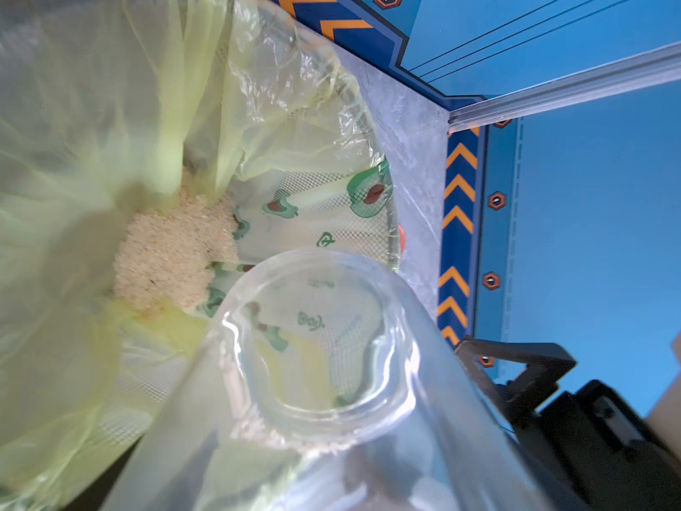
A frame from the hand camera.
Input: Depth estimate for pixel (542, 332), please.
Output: about 70.3cm
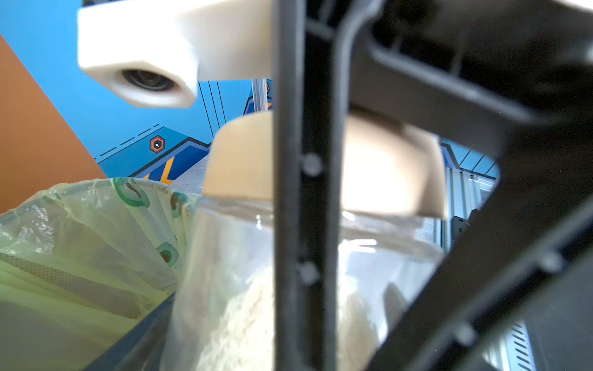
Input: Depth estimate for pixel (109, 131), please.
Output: about 46.1cm
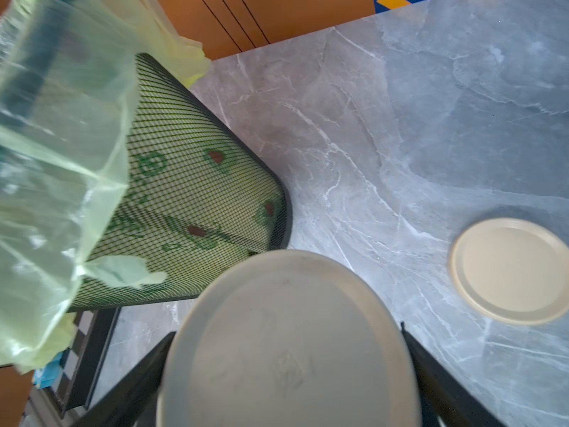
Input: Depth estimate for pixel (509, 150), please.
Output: about 22.9cm
